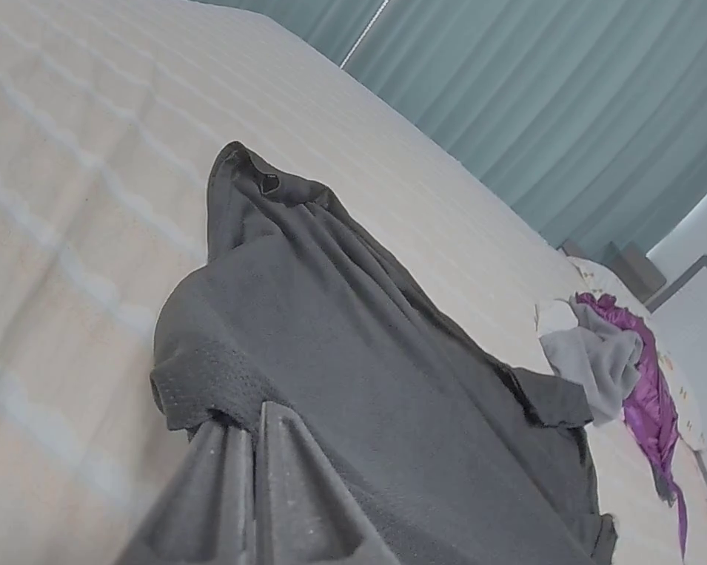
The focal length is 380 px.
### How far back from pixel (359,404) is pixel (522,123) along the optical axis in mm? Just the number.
1285

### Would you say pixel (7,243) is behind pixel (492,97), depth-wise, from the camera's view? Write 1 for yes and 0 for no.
0

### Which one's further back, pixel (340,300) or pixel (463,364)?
pixel (463,364)

